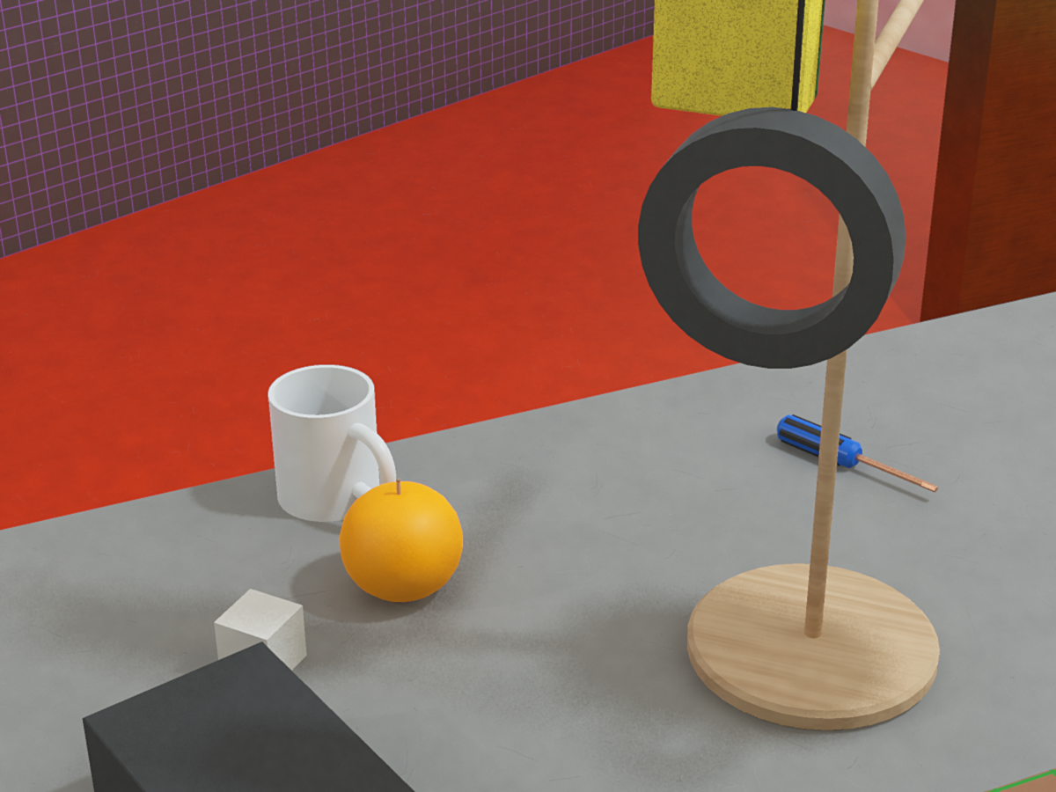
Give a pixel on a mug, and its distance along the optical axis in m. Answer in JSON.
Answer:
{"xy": [326, 443], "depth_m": 1.169}

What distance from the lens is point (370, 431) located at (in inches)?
45.72

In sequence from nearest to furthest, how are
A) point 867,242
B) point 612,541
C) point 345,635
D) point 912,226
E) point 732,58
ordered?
1. point 867,242
2. point 732,58
3. point 345,635
4. point 612,541
5. point 912,226

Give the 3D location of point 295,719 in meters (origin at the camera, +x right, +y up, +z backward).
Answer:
(-0.117, -0.162, -0.937)

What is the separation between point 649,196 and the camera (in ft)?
2.556

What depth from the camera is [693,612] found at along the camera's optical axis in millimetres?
1092

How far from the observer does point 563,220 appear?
384.0 cm

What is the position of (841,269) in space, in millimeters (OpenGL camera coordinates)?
(160, 64, -950)

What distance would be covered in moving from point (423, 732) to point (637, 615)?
0.161 metres

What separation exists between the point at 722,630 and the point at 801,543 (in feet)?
0.406

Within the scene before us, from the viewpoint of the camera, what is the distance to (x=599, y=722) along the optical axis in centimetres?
102.6

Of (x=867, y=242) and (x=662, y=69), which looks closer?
(x=867, y=242)

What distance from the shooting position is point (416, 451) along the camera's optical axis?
1.272 m

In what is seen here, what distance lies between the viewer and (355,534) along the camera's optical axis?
1093 millimetres

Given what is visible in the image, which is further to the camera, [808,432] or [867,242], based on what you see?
[808,432]

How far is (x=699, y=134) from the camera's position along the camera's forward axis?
0.767 metres

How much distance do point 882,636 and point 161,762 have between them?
41.5 centimetres

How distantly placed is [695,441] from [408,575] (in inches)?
10.90

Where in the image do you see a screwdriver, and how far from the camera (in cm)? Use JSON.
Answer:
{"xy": [848, 450], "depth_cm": 123.7}
